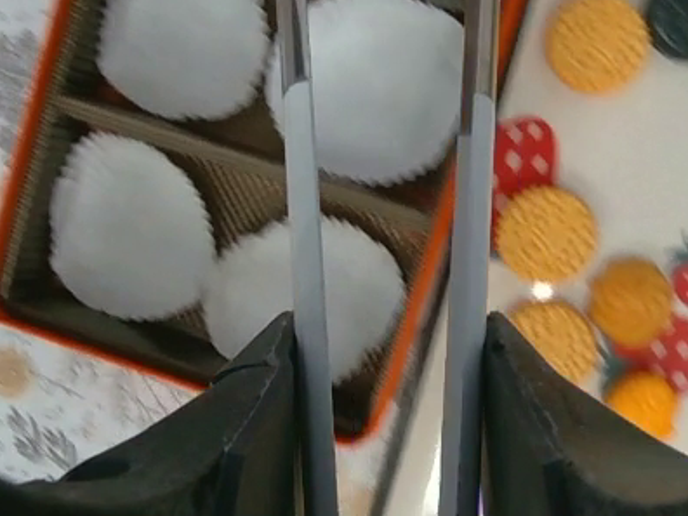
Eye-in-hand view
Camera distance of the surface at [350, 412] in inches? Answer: 14.3 inches
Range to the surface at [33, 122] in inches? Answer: 14.0 inches
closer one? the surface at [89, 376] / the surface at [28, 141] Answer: the surface at [28, 141]
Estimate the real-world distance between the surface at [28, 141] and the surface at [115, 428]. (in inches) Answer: 6.4 inches
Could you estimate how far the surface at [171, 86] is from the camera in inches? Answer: 15.1 inches
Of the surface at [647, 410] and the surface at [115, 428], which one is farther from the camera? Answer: the surface at [115, 428]
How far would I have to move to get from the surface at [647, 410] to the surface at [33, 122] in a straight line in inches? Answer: 12.5 inches
